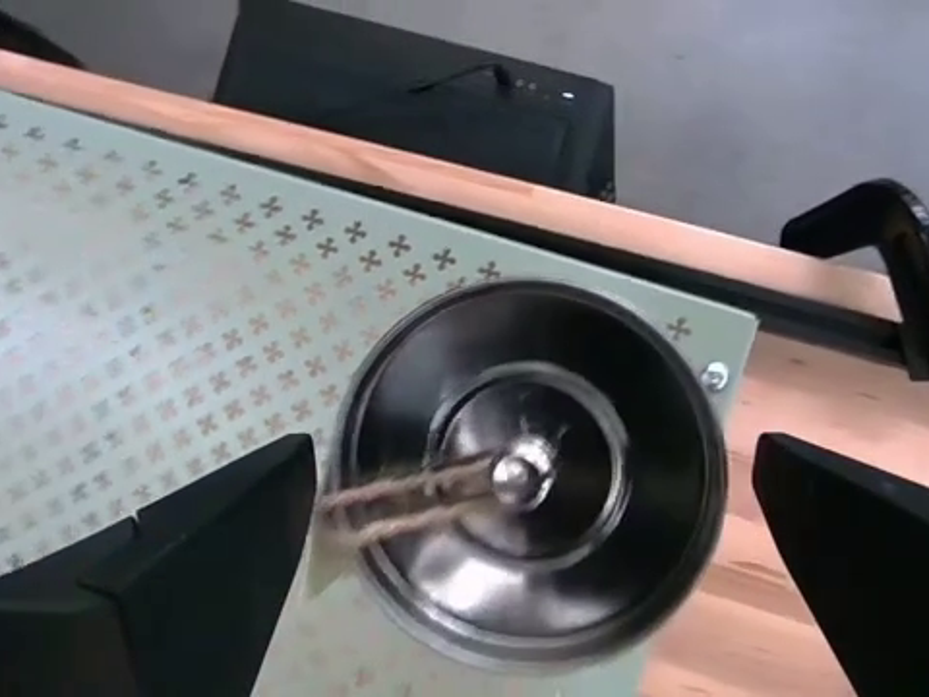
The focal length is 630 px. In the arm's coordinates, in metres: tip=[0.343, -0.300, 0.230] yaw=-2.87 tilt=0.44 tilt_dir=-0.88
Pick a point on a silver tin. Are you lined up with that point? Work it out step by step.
Silver tin: pixel (523, 475)
Where the gripper would land: (580, 428)
Gap right in the image ≈ -0.015 m
Gap up in the image ≈ -0.013 m
Image right, in the arm's axes = (cos(yaw), sin(yaw)) = (cos(-2.87), sin(-2.87)) = (-0.963, -0.268)
Image up, in the arm's axes = (-sin(yaw), cos(yaw)) = (0.268, -0.963)
Move = gap right × image right + gap up × image up = -0.015 × (-0.963, -0.268) + (-0.013) × (0.268, -0.963) = (0.011, 0.017) m
New position = tip + move = (0.343, -0.300) + (0.011, 0.017) = (0.354, -0.283) m
Length of the move = √(0.011² + 0.017²) = 0.02025 m
Lined up (within 0.02 m)? 0.02025 ≥ 0.02, so no
